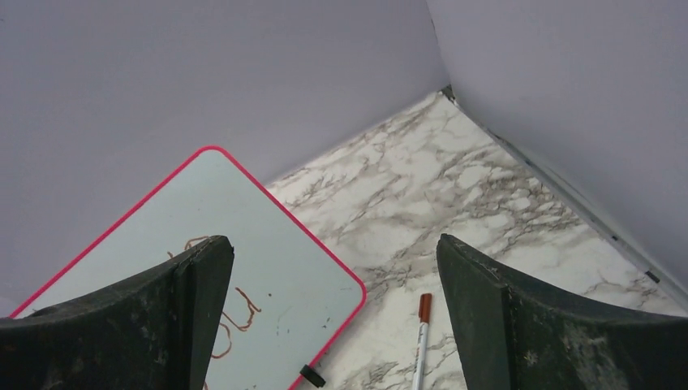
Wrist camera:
depth at the point at (420, 363) - 0.414 metres
farther target (the point at (88, 366), the marker @ (420, 341)) - the marker @ (420, 341)
range the marker @ (420, 341) to the point at (81, 320) - 0.423 metres
the point at (602, 17) compared to the point at (81, 320), nearer - the point at (81, 320)
distance camera to the point at (575, 257) - 0.425 metres
depth to the point at (86, 45) - 0.593 metres
the point at (156, 46) camera distance - 0.619 metres
